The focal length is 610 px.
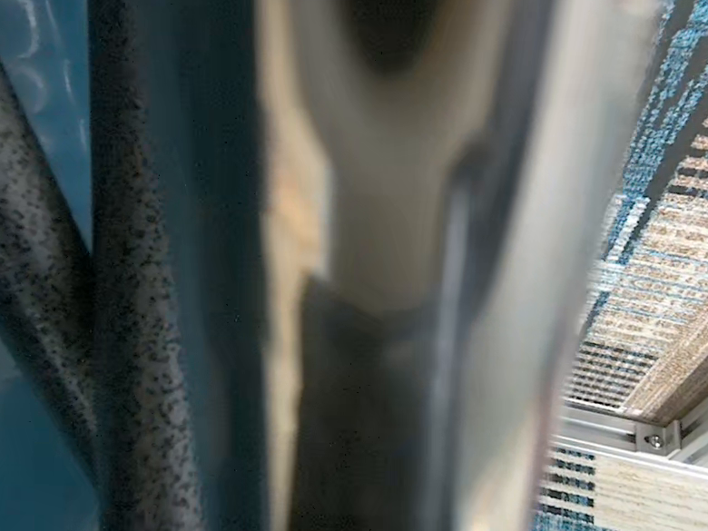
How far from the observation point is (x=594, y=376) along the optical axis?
0.561 m

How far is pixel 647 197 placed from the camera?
370 millimetres

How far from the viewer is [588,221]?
66mm

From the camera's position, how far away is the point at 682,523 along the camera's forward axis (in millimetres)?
578

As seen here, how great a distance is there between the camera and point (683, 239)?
0.390 metres

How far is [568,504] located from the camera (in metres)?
0.596
